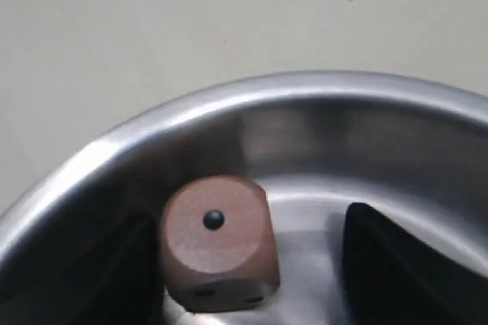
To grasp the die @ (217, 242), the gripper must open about 1.2 inches.
